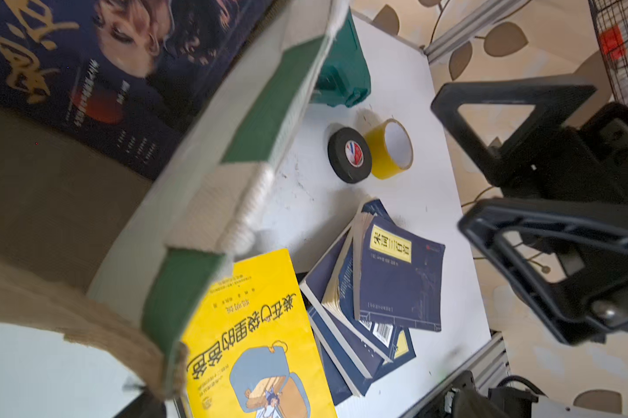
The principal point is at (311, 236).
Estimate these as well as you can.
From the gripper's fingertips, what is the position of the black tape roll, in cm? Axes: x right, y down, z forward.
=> (6.2, -18.1, 38.2)
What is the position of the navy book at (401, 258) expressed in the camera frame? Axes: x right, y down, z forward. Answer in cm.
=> (13.0, 2.7, 42.0)
